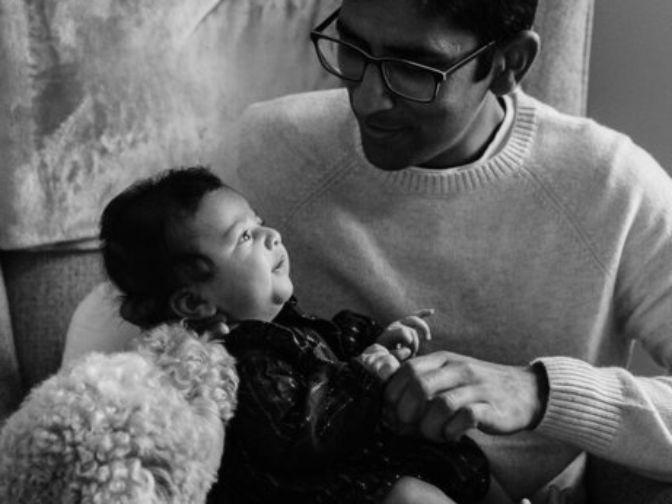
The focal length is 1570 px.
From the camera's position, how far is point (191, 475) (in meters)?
1.30

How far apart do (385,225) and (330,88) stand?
424 millimetres

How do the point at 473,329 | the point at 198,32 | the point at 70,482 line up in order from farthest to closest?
the point at 198,32
the point at 473,329
the point at 70,482

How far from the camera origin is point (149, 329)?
143 cm

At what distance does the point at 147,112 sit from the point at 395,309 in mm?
422

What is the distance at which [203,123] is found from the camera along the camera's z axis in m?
1.89

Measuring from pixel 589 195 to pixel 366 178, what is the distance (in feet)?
0.76

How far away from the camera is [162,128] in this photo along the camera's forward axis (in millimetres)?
1854

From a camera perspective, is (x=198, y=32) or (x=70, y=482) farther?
(x=198, y=32)

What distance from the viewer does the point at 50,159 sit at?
70.0 inches

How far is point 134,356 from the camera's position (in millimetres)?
1342

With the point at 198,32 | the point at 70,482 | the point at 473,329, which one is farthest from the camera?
the point at 198,32

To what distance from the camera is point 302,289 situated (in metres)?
1.65

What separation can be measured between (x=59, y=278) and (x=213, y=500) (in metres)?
0.49

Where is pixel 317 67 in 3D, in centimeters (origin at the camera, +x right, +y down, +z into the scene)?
(-2, -23, 198)

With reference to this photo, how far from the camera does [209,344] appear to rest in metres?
1.38

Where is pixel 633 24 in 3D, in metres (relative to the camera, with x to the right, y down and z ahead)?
(0.44, -0.34, 2.28)

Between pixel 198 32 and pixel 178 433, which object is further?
pixel 198 32

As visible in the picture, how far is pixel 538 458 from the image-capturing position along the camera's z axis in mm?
1562

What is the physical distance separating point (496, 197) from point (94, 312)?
405 mm

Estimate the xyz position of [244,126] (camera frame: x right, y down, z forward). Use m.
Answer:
(-0.10, -0.14, 1.71)

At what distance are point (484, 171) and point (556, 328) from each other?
0.57 feet
